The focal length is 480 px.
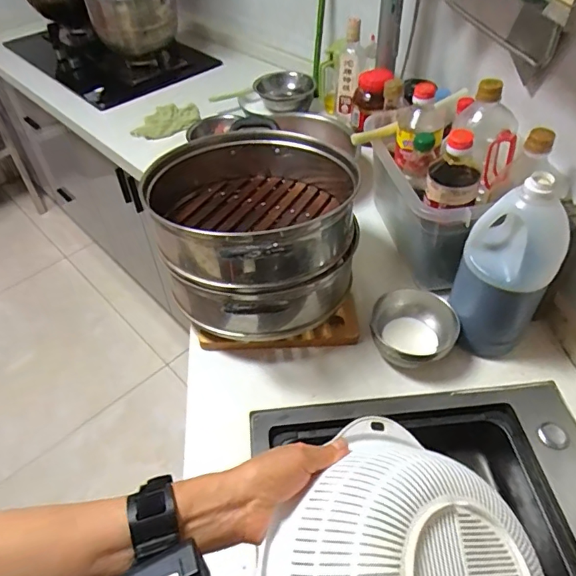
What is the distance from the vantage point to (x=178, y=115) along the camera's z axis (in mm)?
1226

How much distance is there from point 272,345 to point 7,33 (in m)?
1.625

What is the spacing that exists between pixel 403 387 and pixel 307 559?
14.92 inches

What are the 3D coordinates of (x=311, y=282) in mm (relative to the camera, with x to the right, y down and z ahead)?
(33, -8, 672)

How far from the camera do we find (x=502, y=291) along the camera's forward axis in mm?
655

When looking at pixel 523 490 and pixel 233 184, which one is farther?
pixel 233 184

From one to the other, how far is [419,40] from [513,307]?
2.272 feet

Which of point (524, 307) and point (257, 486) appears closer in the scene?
point (257, 486)

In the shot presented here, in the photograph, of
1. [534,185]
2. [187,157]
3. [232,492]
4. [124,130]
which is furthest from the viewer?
[124,130]

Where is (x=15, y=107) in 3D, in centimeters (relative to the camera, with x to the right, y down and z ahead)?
(-97.6, -64.6, 170.4)

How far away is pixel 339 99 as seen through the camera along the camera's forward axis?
1104 millimetres

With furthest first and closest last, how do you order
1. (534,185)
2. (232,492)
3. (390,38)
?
(390,38) > (534,185) > (232,492)

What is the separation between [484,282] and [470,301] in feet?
0.130

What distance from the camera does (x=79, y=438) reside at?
1.510m

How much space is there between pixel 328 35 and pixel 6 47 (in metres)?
1.182

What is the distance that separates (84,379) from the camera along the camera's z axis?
1.669 meters

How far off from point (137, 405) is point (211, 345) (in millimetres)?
922

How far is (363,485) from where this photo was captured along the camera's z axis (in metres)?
0.393

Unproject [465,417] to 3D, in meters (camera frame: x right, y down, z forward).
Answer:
(0.252, 0.185, 0.698)

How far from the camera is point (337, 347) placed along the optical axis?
2.503ft

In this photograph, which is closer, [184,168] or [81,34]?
[184,168]

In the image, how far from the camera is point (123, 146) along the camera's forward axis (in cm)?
126.3

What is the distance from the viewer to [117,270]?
2118mm
